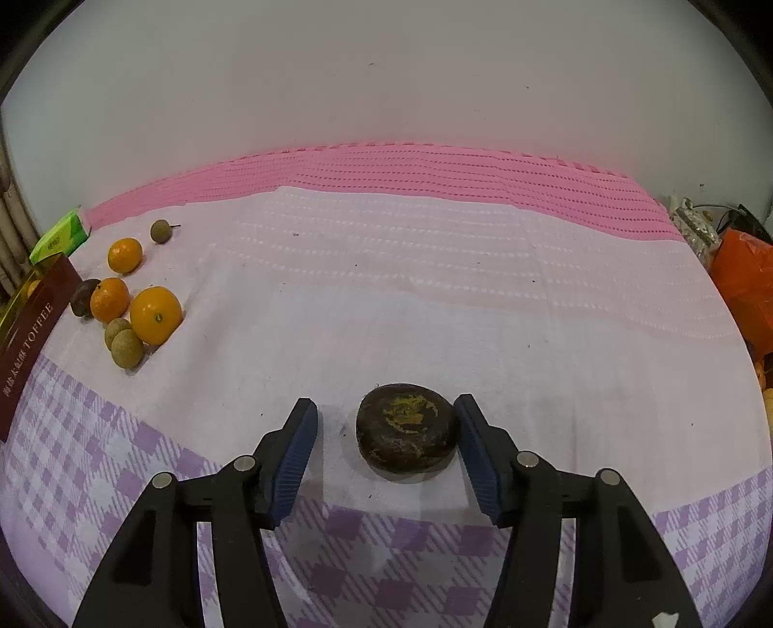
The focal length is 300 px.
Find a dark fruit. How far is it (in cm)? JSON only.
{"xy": [406, 426], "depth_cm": 9.8}
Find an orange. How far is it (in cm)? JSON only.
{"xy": [157, 312], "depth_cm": 13.2}
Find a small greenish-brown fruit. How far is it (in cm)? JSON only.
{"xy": [127, 349], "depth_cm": 13.0}
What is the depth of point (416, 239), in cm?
20.1
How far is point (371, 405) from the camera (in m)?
0.105
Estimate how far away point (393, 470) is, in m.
0.097
